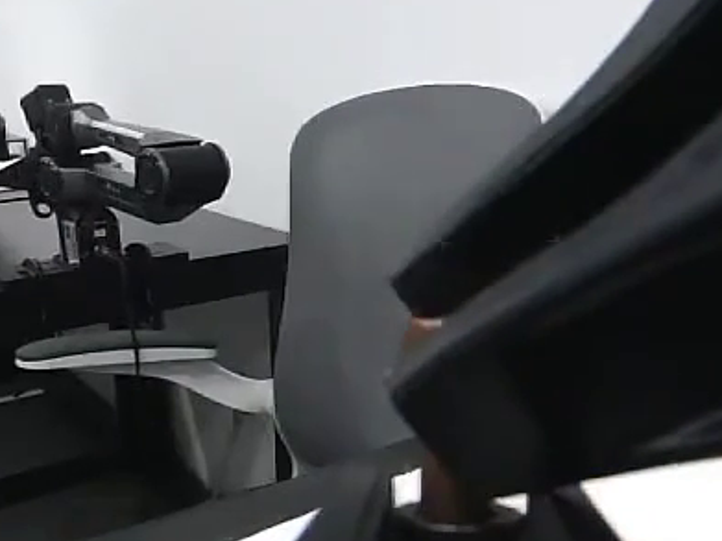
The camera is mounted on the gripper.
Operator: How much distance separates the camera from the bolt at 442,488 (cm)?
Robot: 11.4 cm.
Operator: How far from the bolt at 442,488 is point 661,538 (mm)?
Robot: Roughly 485 mm.
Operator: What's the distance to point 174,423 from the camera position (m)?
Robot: About 2.159 m.
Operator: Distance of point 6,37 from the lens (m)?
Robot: That's 2.439 m.
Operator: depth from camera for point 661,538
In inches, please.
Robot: Its depth is about 21.5 in.
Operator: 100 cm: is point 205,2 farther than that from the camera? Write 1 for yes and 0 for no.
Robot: 1
